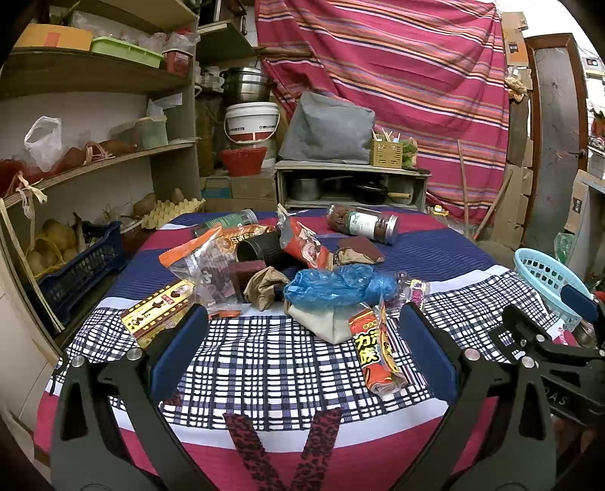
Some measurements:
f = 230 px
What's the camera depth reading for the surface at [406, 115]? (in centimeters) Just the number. 122.0
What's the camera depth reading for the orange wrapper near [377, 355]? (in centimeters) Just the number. 19.0
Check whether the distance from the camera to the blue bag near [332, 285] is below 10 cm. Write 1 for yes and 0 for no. 0
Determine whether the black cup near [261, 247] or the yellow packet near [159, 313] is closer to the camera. yellow packet
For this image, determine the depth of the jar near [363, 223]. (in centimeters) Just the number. 43.6
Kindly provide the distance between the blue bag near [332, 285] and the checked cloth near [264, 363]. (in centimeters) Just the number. 10.8
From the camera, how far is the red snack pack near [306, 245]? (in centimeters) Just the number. 32.3
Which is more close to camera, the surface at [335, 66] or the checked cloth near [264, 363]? checked cloth near [264, 363]
